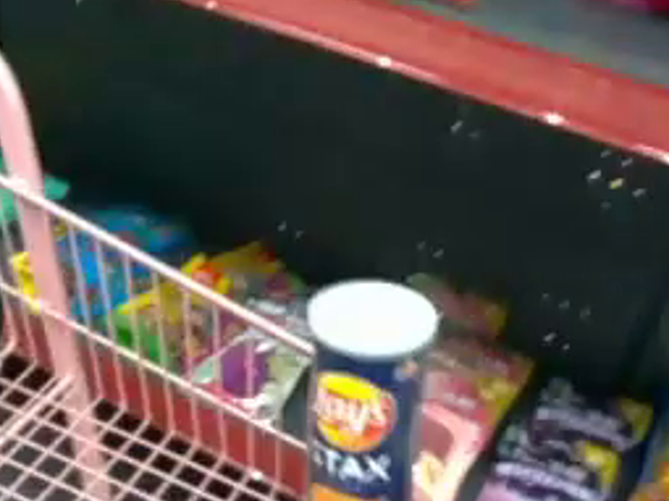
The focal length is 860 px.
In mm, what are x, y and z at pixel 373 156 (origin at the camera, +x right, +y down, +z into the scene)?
(42, -98, 941)

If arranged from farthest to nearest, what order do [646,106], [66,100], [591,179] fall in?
[66,100], [591,179], [646,106]

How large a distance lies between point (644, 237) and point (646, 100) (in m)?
0.368

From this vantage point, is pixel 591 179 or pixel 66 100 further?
pixel 66 100

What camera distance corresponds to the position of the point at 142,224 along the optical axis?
1.016 m

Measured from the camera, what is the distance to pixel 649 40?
0.617m

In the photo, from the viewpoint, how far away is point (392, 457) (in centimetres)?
46.9

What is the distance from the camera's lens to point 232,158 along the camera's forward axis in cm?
100.8

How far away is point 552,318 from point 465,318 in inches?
3.73

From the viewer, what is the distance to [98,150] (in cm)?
107.5

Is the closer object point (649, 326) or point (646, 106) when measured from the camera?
point (646, 106)

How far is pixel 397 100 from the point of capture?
35.58 inches

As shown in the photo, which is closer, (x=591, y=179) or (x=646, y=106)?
(x=646, y=106)

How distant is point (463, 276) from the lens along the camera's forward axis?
3.150ft

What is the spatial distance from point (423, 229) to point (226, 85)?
27.3 centimetres

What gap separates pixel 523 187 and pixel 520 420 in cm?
23.7

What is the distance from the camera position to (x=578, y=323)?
3.054 feet

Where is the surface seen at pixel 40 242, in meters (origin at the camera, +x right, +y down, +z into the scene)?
(-0.226, -0.005, 0.644)

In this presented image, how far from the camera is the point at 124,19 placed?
0.988m

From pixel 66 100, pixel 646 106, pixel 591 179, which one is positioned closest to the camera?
pixel 646 106

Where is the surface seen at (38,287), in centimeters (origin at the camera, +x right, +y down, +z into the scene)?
(-24.0, 3.1, 67.5)

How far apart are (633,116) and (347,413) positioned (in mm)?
250

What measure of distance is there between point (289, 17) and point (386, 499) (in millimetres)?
329
